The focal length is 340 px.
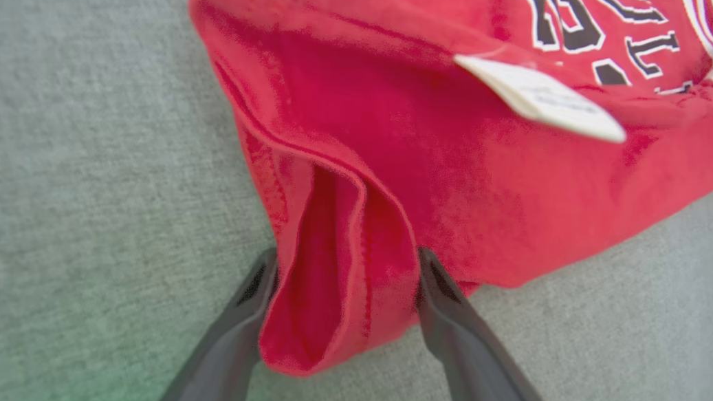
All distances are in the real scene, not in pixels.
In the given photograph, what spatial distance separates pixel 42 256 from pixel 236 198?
0.044 metres

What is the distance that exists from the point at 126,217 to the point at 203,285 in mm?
24

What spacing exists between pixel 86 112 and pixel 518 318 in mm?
148

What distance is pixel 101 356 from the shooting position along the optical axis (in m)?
0.070

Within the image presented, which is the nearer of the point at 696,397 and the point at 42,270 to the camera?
the point at 42,270

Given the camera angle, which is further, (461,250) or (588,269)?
(588,269)

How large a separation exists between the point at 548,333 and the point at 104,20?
0.577 ft

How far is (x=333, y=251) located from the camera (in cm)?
9.1

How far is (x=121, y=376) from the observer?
71 mm

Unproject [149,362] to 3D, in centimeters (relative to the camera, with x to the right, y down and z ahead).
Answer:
(-4.7, 3.7, 7.3)

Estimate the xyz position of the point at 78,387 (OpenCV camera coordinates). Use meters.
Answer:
(-0.059, 0.040, 0.067)

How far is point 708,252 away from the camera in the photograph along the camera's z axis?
18.4 centimetres

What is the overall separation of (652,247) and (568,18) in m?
0.115

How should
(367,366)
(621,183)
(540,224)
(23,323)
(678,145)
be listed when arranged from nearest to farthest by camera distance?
(23,323) → (367,366) → (540,224) → (621,183) → (678,145)

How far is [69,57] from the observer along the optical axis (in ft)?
0.265

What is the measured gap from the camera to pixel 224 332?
6.8 centimetres

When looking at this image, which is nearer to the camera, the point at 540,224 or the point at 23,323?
the point at 23,323

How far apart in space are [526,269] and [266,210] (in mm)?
92

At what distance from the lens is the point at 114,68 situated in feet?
0.276

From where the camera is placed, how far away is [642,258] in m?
0.159

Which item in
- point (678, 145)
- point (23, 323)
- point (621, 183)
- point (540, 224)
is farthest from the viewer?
point (678, 145)

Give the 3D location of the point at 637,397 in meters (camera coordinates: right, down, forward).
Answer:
(0.119, 0.084, 0.144)

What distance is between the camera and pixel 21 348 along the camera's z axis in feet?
0.213
